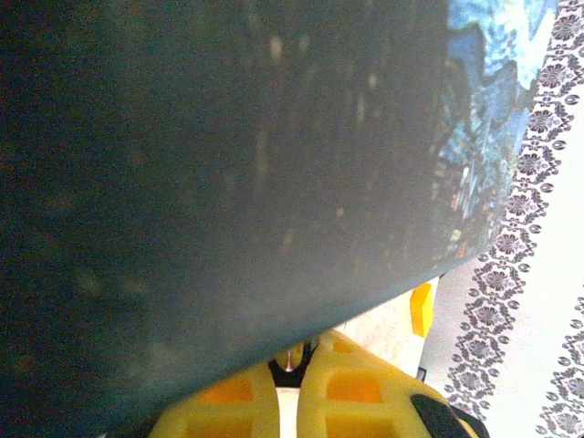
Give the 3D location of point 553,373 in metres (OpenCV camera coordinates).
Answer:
(0.389, 0.221, 0.517)

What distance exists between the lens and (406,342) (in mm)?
438

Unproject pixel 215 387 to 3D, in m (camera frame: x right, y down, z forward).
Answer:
(-0.013, 0.030, 0.066)

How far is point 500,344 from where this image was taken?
1.814 ft

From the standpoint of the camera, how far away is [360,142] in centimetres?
6.1

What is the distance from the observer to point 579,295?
19.29 inches

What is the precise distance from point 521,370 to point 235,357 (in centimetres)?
63.9

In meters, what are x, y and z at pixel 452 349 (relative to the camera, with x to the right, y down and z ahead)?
(0.278, 0.212, 0.596)

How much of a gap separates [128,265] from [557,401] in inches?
26.82

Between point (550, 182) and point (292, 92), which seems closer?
point (292, 92)

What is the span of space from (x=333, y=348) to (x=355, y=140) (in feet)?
0.155

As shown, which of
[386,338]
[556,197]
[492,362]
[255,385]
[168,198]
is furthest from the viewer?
[492,362]

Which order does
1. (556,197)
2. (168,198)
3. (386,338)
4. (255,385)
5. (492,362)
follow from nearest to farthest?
(168,198), (255,385), (386,338), (556,197), (492,362)

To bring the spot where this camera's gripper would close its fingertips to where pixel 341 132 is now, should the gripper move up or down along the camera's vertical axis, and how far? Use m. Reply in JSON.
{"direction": "up", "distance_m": 0.049}

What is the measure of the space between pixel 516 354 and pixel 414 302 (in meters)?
0.268

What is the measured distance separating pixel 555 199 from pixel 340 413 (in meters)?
0.573

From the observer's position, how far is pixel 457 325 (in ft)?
1.924

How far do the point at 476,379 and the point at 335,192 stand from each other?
2.145 feet

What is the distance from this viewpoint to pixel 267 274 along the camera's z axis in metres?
0.055

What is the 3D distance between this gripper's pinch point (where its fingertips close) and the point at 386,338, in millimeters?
292

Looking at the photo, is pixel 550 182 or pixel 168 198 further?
pixel 550 182

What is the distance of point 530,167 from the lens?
1.666 feet

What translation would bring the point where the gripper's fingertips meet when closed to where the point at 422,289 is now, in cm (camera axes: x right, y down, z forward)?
(15.5, 4.4, 31.7)

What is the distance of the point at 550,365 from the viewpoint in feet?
1.697

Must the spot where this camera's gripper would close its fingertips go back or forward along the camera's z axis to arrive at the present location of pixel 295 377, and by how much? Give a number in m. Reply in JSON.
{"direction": "back", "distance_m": 0.021}

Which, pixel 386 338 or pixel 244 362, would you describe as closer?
pixel 244 362

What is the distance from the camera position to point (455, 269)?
579 millimetres
